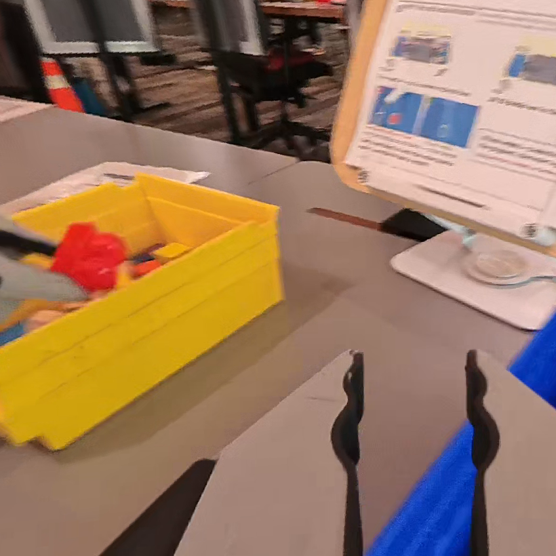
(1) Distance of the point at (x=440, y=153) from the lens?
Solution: 50.8 centimeters
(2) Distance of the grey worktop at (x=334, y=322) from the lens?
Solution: 56.1 centimeters
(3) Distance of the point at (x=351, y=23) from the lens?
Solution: 106.1 centimeters
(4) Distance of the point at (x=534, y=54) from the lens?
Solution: 45.2 centimeters
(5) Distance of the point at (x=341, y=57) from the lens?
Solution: 487.4 centimeters
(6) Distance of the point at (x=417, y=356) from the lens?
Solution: 48.6 centimeters
